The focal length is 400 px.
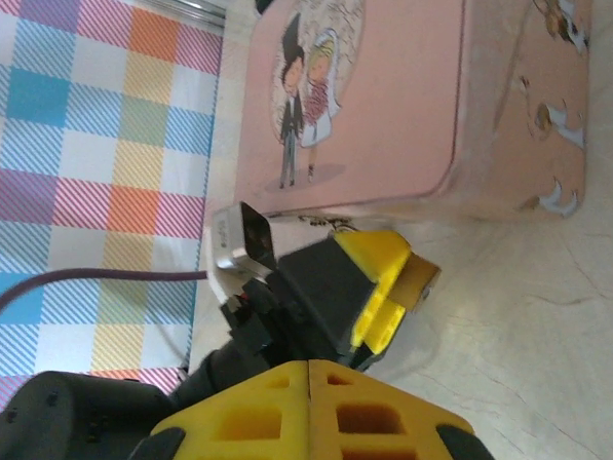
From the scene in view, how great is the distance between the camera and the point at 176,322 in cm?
80.8

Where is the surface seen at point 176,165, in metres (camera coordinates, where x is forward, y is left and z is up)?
(0.810, 0.263, 0.129)

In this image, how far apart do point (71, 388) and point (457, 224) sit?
22.0cm

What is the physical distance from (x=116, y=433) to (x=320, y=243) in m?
0.127

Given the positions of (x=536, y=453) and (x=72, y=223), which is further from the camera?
(x=72, y=223)

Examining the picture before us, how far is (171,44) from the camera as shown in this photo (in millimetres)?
809

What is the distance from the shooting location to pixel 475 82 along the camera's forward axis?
0.484 feet

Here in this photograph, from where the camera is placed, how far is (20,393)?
0.181 metres

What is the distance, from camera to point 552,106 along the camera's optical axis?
0.174m

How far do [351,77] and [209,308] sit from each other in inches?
21.01

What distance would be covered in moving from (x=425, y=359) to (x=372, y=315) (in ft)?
0.273

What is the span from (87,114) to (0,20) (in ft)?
0.628

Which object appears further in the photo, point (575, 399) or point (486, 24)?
point (575, 399)

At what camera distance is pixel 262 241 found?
0.268 meters

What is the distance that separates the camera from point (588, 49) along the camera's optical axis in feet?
0.627

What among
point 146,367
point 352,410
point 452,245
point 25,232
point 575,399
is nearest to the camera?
point 352,410

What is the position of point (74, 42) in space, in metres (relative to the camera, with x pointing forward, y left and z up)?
(0.723, 0.422, 0.341)

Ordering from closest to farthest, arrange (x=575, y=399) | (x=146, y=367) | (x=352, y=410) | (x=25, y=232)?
(x=352, y=410) → (x=575, y=399) → (x=25, y=232) → (x=146, y=367)

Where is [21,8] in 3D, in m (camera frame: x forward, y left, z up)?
(0.684, 0.491, 0.381)

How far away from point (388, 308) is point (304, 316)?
0.050 meters

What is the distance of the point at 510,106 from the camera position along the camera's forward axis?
15.8cm

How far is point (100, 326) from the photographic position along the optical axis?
74.0 cm

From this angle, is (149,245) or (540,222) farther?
(149,245)
